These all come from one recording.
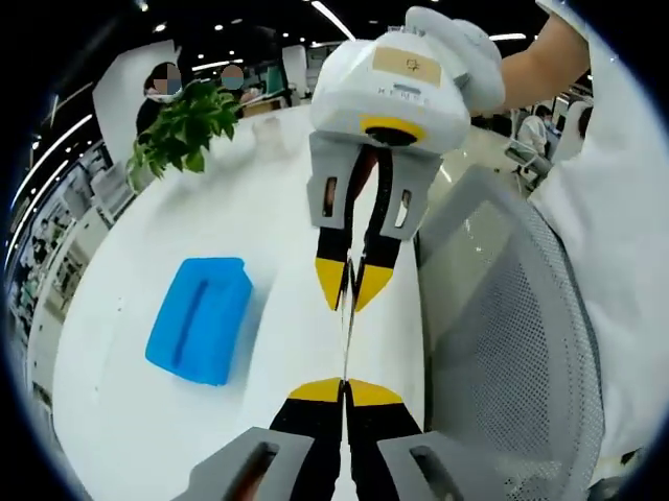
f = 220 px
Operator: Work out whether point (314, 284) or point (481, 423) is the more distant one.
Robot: point (314, 284)
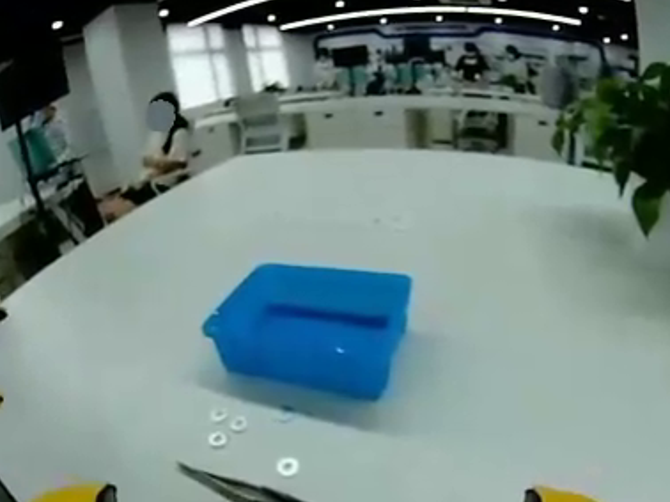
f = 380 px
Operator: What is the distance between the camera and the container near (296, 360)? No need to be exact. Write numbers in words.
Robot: twenty-nine centimetres
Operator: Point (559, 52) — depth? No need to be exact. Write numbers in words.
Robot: three hundred ninety-one centimetres
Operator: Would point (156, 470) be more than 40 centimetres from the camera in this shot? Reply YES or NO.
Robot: NO
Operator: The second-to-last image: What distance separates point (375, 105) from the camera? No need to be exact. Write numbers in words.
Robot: six centimetres
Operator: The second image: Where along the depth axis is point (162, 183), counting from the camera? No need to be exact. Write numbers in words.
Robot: two hundred twenty-two centimetres
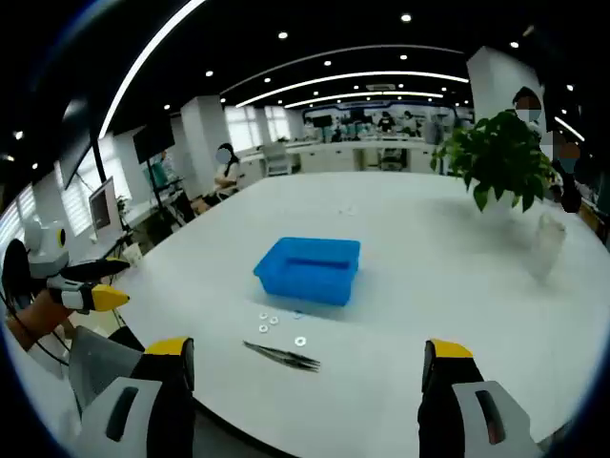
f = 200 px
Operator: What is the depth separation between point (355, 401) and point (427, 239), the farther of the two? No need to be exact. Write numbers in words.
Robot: twenty-two centimetres
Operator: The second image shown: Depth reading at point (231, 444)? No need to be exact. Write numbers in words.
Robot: twenty-six centimetres
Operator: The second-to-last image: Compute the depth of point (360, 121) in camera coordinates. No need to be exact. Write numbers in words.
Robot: two hundred sixty-six centimetres
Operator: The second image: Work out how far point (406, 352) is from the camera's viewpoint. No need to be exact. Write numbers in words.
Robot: thirty-four centimetres
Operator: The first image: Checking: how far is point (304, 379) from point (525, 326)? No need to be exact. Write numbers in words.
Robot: twenty-four centimetres
